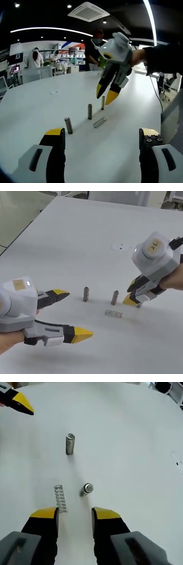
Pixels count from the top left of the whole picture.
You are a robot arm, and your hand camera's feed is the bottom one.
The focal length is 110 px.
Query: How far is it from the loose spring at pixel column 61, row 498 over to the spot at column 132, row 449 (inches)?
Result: 8 inches
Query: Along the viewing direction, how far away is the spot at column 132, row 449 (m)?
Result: 0.28 metres
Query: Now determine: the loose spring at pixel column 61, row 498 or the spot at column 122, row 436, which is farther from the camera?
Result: the spot at column 122, row 436
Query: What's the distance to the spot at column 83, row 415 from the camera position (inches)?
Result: 11 inches
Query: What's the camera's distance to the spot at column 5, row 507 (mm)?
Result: 157 millimetres
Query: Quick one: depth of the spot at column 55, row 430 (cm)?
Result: 25 centimetres
